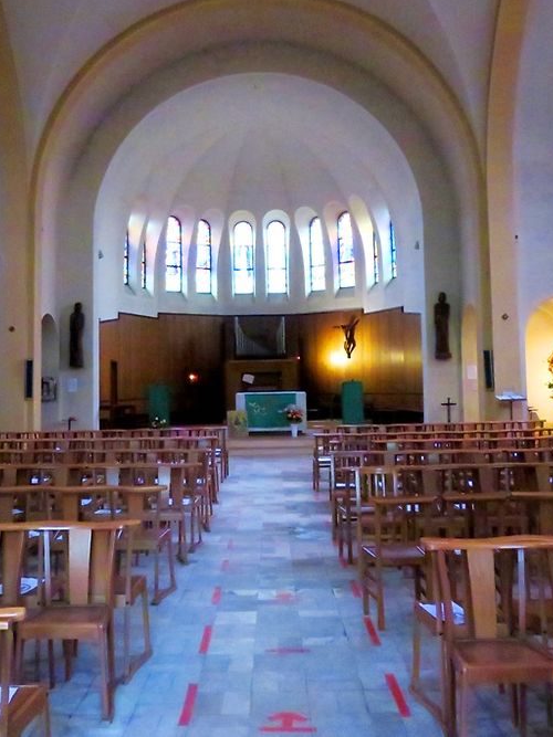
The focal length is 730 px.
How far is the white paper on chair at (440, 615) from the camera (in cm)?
312.7
